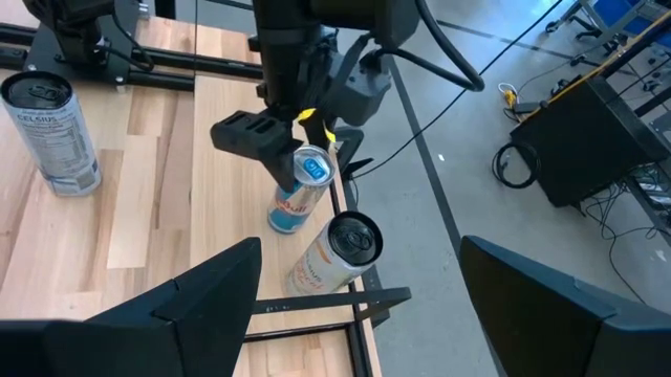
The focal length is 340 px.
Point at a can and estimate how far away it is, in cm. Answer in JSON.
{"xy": [40, 101], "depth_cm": 32.2}
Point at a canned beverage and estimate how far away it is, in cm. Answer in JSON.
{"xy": [291, 204], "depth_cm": 40.1}
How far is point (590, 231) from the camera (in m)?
2.166
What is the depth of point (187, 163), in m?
0.512
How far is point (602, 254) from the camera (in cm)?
208.2
